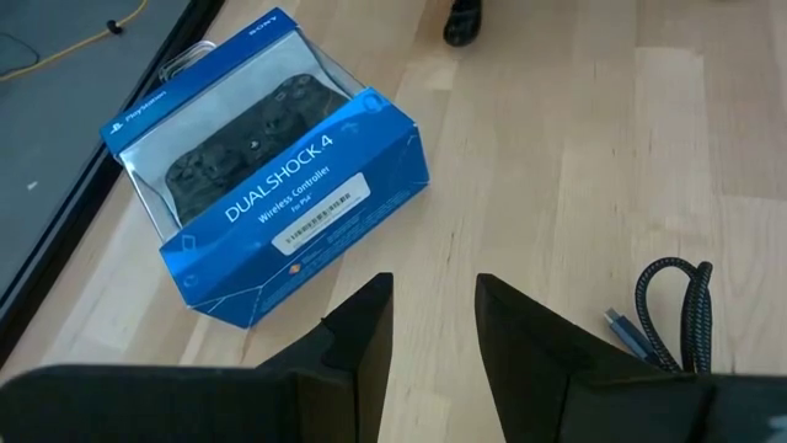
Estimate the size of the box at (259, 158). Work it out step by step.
True size ≈ 16.9 cm
Opposite edges: (161, 238), (357, 81)
Apparent size = √((357 − 161)² + (238 − 81)²) = 251 px
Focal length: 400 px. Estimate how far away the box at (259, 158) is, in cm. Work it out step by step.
Distance from the camera = focal length × true size / apparent size = 400 × 16.9 / 251 = 26.9 cm
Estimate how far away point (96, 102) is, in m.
1.690
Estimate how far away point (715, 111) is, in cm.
28.7
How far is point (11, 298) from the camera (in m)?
0.311
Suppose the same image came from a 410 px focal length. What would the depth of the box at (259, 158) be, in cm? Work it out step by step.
Distance from the camera = focal length × true size / apparent size = 410 × 16.9 / 251 = 27.6 cm
